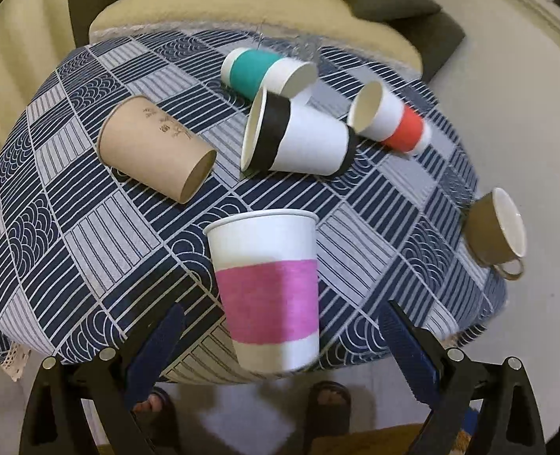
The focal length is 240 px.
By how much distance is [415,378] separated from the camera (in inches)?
2.69

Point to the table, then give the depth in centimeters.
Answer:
(85, 224), 16.8 centimeters

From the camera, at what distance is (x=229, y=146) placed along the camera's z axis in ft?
0.76

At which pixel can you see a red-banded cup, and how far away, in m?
(390,124), 0.229 m

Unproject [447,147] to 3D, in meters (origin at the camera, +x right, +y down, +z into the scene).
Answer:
(0.292, -0.143, 0.336)

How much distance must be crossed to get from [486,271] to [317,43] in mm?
398

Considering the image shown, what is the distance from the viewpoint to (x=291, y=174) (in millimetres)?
232

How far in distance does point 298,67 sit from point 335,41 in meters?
0.55

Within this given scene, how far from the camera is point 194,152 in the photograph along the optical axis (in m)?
0.16

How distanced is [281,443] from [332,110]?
2.422 feet

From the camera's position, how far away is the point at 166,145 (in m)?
0.15

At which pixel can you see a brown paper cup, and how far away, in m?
(156, 153), 0.153 m

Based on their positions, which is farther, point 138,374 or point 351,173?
point 351,173

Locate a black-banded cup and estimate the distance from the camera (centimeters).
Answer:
(298, 138), 17.4 centimeters

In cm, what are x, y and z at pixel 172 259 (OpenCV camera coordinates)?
(-8.5, 2.4, 17.8)

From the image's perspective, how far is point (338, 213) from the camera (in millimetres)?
227

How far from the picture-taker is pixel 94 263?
0.16m

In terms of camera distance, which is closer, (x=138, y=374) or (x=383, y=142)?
(x=138, y=374)

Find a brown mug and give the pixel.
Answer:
(497, 232)

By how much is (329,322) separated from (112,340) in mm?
178

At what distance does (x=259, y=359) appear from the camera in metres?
0.12

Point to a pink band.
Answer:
(268,288)

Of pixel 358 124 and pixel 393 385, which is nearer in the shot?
pixel 358 124
